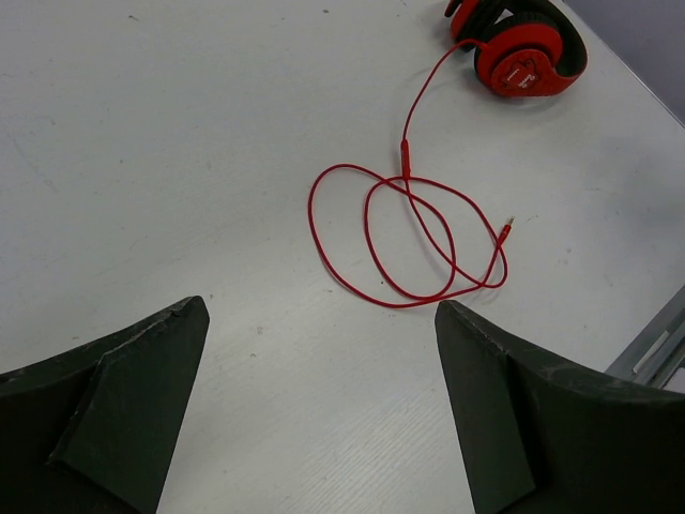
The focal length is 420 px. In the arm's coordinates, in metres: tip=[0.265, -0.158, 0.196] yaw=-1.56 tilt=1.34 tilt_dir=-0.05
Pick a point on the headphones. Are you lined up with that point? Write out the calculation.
Headphones: at (533, 53)
Spot straight below the gripper: (261, 387)
Offset right in the image ≈ 0.245 m
Offset up in the image ≈ 0.336 m
Image right, in the arm's axes = (cos(yaw), sin(yaw)) = (cos(-1.56), sin(-1.56)) = (0.011, -1.000)
Image up, in the arm's axes = (-sin(yaw), cos(yaw)) = (1.000, 0.011)
Move = offset right × image right + offset up × image up = 0.245 × (0.011, -1.000) + 0.336 × (1.000, 0.011) = (0.339, -0.241) m
New position = tip + move = (0.265, -0.158) + (0.339, -0.241) = (0.604, -0.399) m
Length of the move = √(0.339² + (-0.241)²) = 0.416 m
Lined up (within 0.02 m)? 0.416 ≥ 0.02, so no
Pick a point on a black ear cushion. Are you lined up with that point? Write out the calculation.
Black ear cushion: at (521, 18)
Spot straight below the gripper: (261, 387)
Offset right in the image ≈ 0.228 m
Offset up in the image ≈ 0.369 m
Image right, in the arm's axes = (cos(yaw), sin(yaw)) = (cos(-1.56), sin(-1.56)) = (0.011, -1.000)
Image up, in the arm's axes = (-sin(yaw), cos(yaw)) = (1.000, 0.011)
Move = offset right × image right + offset up × image up = 0.228 × (0.011, -1.000) + 0.369 × (1.000, 0.011) = (0.372, -0.224) m
New position = tip + move = (0.265, -0.158) + (0.372, -0.224) = (0.637, -0.382) m
Length of the move = √(0.372² + (-0.224)²) = 0.434 m
Lined up (within 0.02 m)? 0.434 ≥ 0.02, so no
